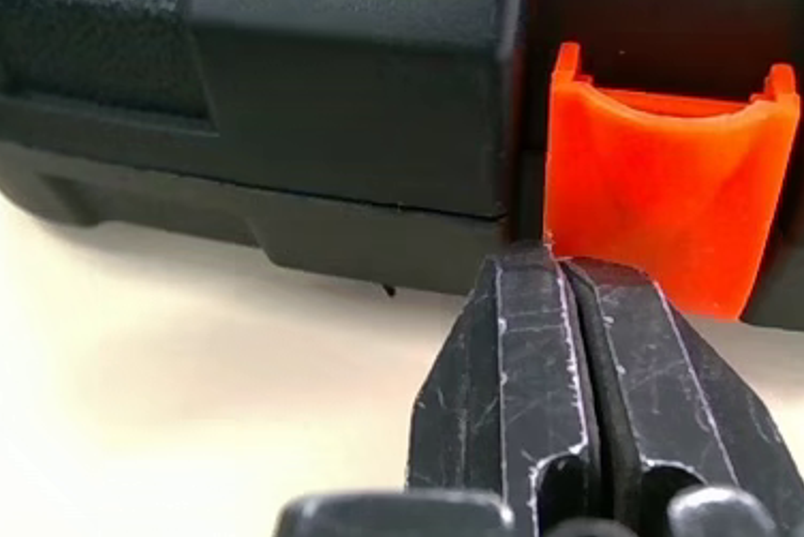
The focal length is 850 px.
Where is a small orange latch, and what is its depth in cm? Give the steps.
Pixel: (663, 180)
Edge pixels: (547, 170), (779, 193)
Size in the image = sqrt((779 - 547)^2 + (193 - 170)^2) = 233 px
Actual size ≈ 2.7 cm
Distance from the camera = focal length * actual size / size in the image = 850 * 2.7 / 233 = 9.8 cm
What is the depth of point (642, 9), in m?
0.093
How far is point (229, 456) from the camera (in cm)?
12.8
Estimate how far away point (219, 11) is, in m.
0.091
